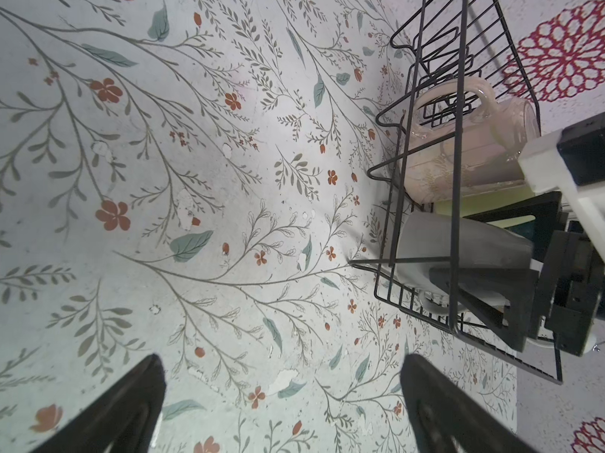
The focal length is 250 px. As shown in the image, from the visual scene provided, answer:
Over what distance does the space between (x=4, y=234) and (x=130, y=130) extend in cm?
8.5

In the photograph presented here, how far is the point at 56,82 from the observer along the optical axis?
139mm

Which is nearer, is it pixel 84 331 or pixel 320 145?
pixel 84 331

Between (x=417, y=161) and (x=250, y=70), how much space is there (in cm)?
21.2

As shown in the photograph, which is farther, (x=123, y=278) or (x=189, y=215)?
(x=189, y=215)

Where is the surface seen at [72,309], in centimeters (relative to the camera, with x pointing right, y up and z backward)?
(-13.0, -4.4, -13.5)

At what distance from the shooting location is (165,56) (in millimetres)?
180

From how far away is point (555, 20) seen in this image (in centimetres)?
42.3

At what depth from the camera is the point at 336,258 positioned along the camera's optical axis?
0.913 ft

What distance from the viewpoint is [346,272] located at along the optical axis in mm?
286

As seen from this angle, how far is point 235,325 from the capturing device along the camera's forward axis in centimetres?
19.7

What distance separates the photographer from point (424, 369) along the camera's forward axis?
82 mm

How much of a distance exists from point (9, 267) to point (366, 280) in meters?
0.296

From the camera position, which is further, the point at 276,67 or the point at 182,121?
the point at 276,67

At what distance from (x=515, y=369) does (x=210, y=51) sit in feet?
2.866

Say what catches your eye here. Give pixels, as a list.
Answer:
- pale pink mug (467,164)
- grey mug (429,239)

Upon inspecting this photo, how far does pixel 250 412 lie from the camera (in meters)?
0.198

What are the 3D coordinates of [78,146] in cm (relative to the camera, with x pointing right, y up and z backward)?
(-13.4, 4.5, -14.3)
